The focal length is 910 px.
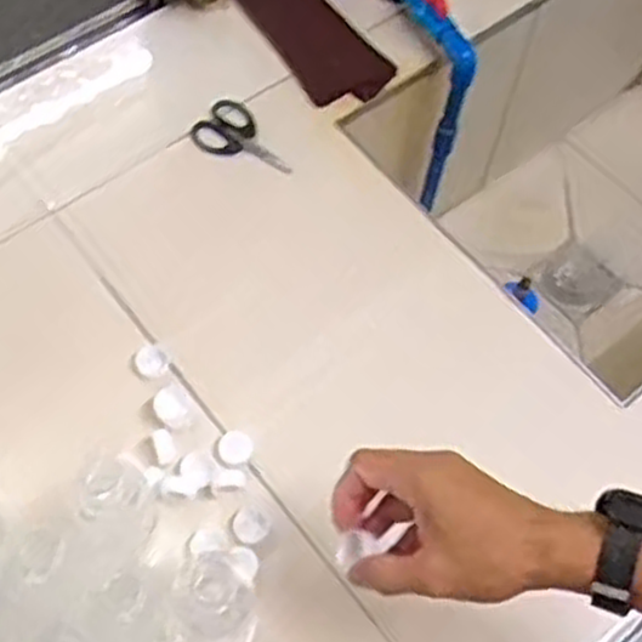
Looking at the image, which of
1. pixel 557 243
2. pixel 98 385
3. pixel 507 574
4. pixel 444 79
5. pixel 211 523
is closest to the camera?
pixel 507 574

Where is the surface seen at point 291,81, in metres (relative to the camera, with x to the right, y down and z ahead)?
(-0.031, -0.255, 0.955)

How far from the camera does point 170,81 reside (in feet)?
3.085

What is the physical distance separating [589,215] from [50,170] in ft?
2.716

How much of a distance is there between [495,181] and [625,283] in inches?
9.52

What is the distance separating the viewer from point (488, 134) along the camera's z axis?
1.351m

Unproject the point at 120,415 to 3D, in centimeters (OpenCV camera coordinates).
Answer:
(-17.3, 8.1, 77.9)

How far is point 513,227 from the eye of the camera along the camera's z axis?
1375mm

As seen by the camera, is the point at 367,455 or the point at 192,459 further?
the point at 192,459

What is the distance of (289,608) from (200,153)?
0.453 meters

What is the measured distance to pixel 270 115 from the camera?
934mm

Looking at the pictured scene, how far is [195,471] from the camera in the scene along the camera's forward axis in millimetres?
744

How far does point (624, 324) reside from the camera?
1.305 metres

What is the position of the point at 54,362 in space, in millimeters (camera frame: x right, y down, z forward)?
(-240, 37, 807)

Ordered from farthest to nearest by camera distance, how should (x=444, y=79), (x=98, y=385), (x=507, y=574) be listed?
1. (x=444, y=79)
2. (x=98, y=385)
3. (x=507, y=574)

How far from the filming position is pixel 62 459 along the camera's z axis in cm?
76.3

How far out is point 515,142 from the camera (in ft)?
4.474

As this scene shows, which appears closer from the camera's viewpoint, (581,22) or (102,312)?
(102,312)

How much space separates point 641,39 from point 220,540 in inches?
42.84

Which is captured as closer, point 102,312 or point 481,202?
point 102,312

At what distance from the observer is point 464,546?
53.0cm

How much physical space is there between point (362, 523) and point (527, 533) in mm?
117

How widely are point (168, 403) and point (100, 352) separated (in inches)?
3.51
